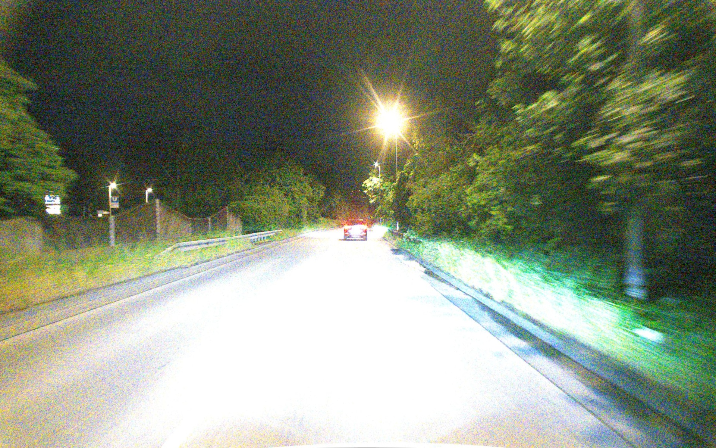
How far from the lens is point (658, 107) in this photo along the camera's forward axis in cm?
586

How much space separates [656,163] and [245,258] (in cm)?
2094

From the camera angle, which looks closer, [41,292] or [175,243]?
[41,292]

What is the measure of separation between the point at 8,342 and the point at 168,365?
289cm

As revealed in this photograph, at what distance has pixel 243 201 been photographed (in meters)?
40.8

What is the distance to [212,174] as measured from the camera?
46.2 metres

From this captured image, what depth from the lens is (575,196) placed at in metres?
7.89

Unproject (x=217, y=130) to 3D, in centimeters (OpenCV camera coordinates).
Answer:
(-1212, -711, 5004)

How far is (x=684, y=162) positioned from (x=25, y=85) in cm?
1274

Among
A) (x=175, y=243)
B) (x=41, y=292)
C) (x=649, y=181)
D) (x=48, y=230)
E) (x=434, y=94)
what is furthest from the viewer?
(x=434, y=94)

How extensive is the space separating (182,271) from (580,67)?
12.9m

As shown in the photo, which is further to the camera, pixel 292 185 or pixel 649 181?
pixel 292 185

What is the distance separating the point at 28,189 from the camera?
12.3 meters

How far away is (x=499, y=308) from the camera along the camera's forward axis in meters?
10.4

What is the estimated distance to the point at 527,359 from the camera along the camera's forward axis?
6.80 meters

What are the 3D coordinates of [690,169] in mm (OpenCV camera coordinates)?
(2907, -435, 5366)

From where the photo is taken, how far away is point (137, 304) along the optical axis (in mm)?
11178

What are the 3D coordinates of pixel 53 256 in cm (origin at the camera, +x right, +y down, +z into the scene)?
(-717, 80, 1389)

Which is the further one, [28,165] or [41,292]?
[28,165]

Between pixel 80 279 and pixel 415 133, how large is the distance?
2797cm

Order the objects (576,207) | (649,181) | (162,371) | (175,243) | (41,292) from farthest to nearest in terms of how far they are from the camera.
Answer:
(175,243) → (41,292) → (576,207) → (162,371) → (649,181)

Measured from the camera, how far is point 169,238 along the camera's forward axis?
22538 millimetres

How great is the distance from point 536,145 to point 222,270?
12202mm
